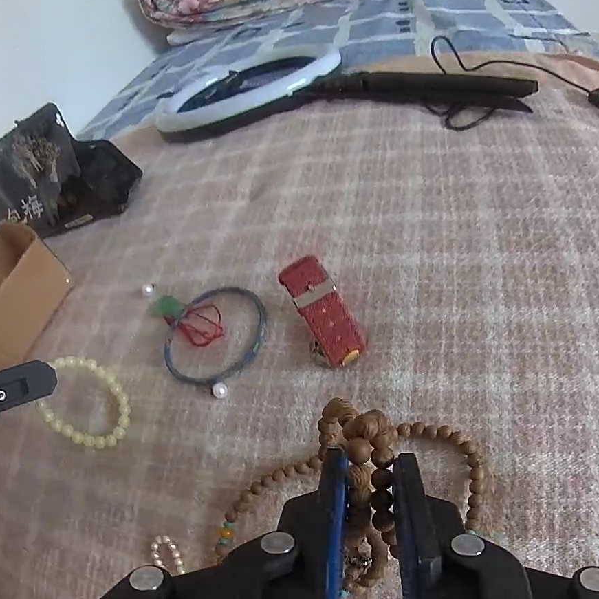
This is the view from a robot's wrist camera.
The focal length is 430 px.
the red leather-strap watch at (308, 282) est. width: 19mm
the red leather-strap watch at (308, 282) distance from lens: 188mm
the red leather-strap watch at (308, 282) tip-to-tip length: 54mm
